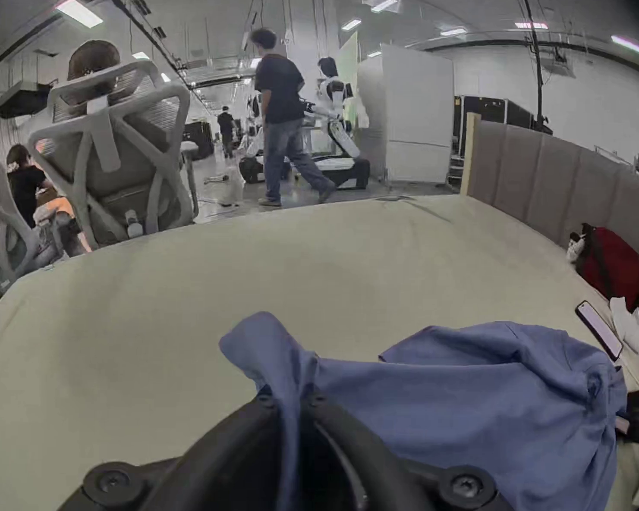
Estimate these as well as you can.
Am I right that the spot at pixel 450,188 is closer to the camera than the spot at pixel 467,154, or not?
no
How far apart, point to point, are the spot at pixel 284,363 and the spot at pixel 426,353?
24cm
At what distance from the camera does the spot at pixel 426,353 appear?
28cm
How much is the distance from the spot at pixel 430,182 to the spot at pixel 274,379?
340cm
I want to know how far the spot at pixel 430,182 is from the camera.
298cm
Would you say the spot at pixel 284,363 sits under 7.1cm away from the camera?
no
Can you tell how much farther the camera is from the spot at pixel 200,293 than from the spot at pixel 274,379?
30cm
